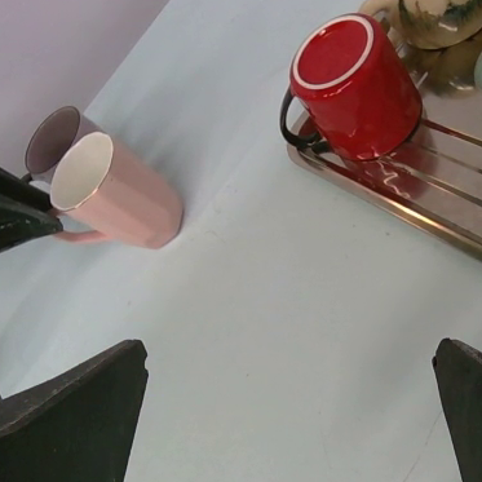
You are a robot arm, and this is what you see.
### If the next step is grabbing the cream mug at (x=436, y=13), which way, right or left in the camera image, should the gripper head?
right

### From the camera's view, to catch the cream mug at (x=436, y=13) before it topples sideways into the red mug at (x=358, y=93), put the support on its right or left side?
left

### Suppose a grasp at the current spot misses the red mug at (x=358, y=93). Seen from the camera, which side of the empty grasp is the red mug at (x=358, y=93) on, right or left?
right

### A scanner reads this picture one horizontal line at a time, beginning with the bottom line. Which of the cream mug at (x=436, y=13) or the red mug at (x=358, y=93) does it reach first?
the red mug

